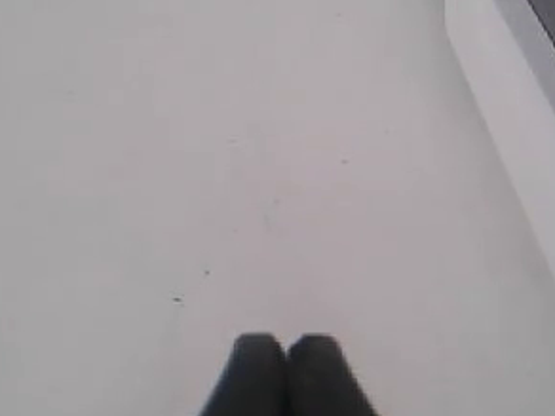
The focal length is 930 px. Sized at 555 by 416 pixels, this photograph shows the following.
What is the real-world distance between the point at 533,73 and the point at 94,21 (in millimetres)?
251

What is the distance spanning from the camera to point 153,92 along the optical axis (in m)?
0.42

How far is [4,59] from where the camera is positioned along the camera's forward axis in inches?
18.03

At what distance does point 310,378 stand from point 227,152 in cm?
28.7

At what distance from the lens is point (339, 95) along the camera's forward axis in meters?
0.41

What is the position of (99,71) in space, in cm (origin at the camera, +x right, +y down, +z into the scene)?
(-8.4, -6.5, 44.1)

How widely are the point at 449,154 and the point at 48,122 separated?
178 millimetres

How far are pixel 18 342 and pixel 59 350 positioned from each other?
17mm

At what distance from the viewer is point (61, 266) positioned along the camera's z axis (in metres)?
0.35

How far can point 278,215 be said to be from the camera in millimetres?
357

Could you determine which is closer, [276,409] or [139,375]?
[276,409]

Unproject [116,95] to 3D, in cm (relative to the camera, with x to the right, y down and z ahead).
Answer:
(-7.3, -5.1, 42.4)

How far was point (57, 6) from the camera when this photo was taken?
0.49 metres

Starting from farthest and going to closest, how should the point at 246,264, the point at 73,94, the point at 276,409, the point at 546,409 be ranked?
the point at 73,94
the point at 246,264
the point at 546,409
the point at 276,409

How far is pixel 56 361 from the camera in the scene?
31.8 centimetres

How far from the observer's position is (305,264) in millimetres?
336

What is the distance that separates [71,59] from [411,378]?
0.24 meters

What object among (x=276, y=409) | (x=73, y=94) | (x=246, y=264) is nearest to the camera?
(x=276, y=409)

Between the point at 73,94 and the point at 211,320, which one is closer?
the point at 211,320

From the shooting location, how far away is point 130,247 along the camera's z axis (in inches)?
13.96

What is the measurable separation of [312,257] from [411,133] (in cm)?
7.8

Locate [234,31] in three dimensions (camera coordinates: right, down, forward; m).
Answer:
(-0.021, -0.086, 0.449)

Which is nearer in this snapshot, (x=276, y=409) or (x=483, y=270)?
(x=276, y=409)
